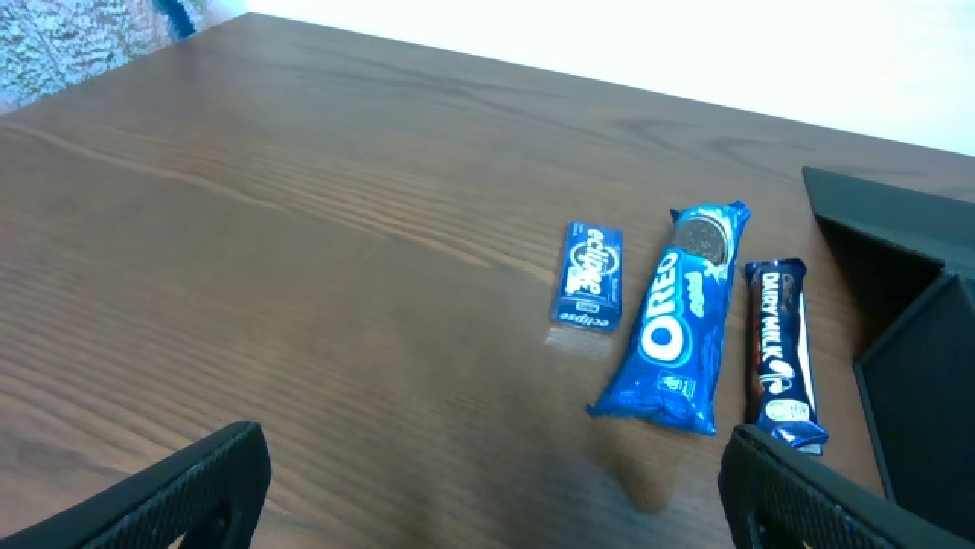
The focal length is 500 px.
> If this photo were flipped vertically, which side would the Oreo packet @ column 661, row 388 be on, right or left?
Right.
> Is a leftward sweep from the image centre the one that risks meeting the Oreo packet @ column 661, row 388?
No.
